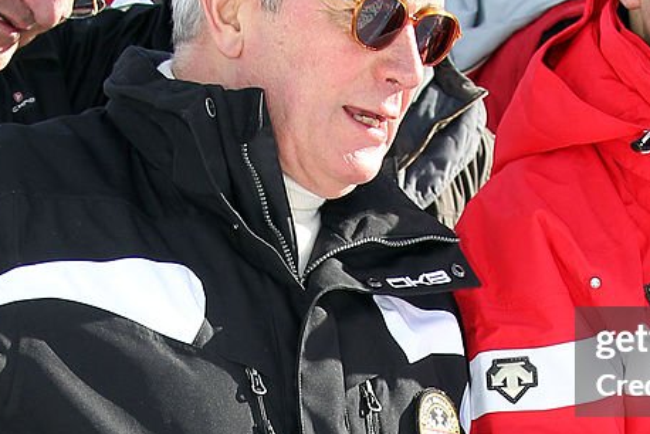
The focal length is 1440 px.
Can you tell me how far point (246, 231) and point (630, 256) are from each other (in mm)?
613

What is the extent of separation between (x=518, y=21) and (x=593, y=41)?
0.78m

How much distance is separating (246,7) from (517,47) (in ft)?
4.02

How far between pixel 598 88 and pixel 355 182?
510 mm

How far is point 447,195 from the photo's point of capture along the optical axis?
2.71m

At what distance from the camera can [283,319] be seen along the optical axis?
67.4 inches

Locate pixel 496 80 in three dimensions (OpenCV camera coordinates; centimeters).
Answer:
(35, -28, 295)

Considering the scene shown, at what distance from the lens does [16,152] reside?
1702mm

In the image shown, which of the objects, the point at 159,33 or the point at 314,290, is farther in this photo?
the point at 159,33

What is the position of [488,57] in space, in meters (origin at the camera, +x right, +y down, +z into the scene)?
(0.35, -0.34, 3.03)

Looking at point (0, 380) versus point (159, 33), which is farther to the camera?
point (159, 33)

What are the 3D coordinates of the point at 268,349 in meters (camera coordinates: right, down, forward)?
(-0.06, 0.15, 1.70)

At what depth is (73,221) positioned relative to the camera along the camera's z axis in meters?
1.66

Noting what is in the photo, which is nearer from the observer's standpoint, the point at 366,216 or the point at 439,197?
the point at 366,216

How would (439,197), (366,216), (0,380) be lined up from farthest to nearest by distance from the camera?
(439,197) > (366,216) > (0,380)

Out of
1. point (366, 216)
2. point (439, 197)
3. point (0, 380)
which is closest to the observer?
point (0, 380)

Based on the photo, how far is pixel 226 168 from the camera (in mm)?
1701

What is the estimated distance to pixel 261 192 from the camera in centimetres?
171

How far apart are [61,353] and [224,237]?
26 cm

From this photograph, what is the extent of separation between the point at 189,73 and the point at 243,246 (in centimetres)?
27

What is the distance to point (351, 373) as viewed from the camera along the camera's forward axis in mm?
1746

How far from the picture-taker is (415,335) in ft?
6.07

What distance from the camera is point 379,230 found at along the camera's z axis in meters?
1.82
